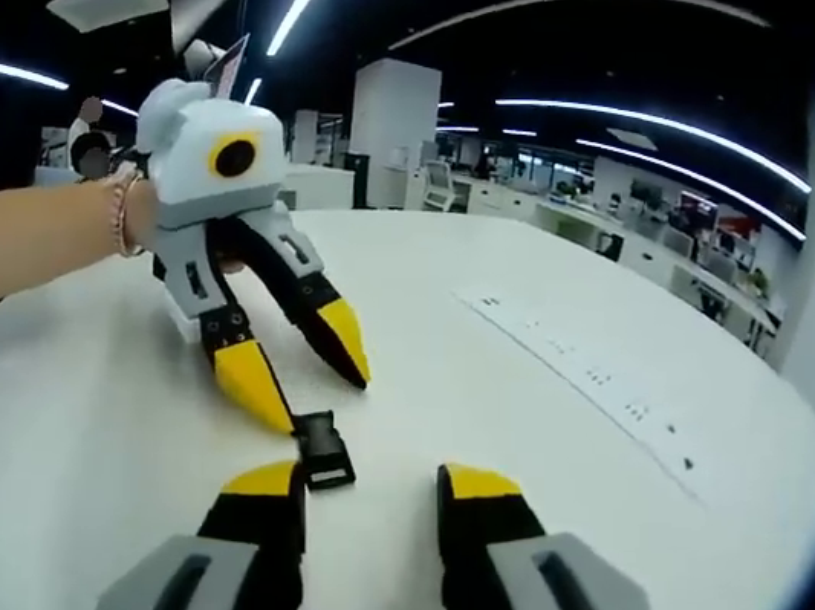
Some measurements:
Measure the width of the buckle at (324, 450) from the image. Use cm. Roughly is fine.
2 centimeters
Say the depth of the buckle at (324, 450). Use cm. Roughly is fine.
13 centimeters
